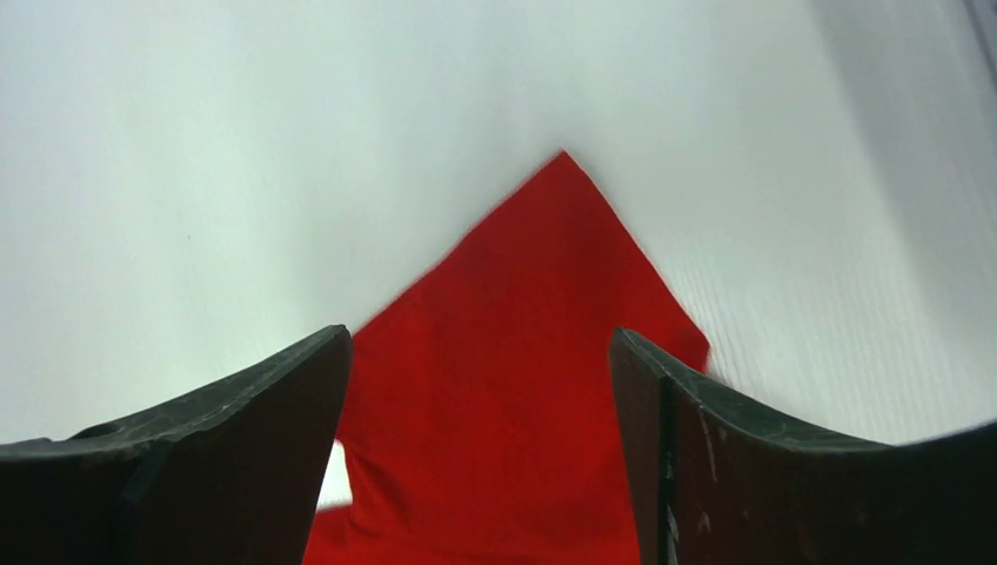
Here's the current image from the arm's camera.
**how far till the fingertips are even with the red sleeve @ (517, 306)
[cm]**
4.9 cm

**If you want to line up with the red sleeve @ (517, 306), is it a left or a right move?**
right

